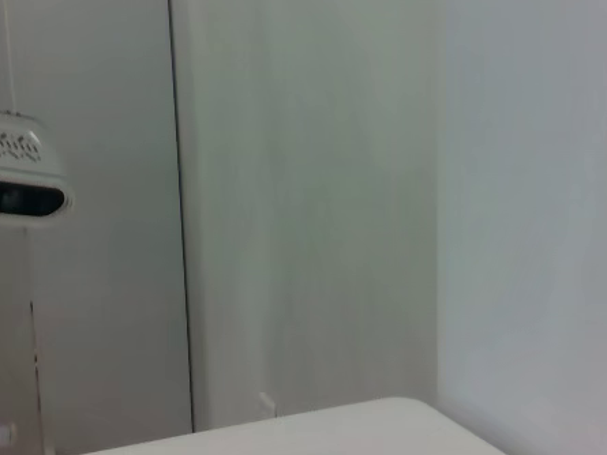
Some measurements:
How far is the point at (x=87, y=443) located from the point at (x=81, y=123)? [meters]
Around 0.8 m.
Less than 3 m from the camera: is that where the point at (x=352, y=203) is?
Yes.
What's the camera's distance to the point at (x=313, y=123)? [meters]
Around 1.3 m.
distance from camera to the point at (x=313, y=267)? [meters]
Around 1.3 m.
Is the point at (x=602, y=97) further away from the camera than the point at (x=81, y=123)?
No.
